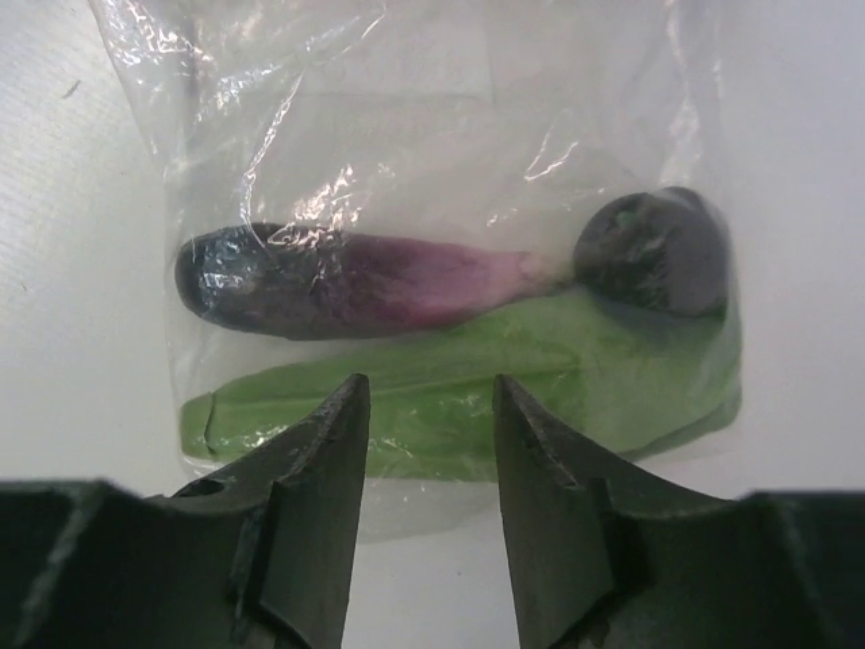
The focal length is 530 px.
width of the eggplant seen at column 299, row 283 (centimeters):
3.9
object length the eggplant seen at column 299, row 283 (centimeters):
13.2
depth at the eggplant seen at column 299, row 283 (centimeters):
18.8
